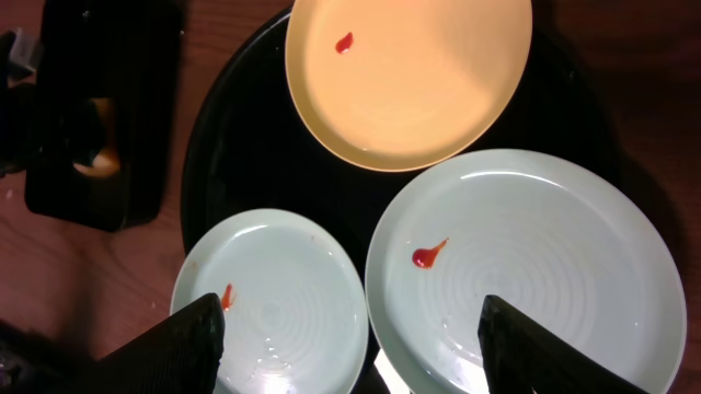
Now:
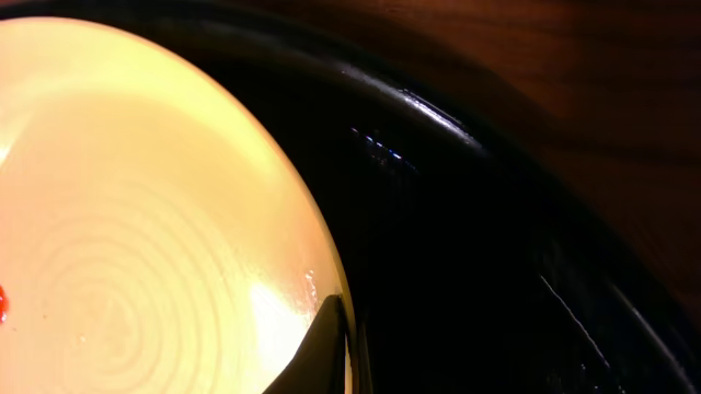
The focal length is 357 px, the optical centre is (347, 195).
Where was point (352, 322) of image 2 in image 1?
on the gripper
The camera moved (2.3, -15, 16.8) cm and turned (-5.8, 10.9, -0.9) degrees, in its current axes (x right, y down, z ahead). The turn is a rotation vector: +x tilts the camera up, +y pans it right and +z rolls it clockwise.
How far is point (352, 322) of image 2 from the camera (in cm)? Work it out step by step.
Same point in image 1: it moves with the camera, so can't triangulate
Depth ≈ 7.9 cm
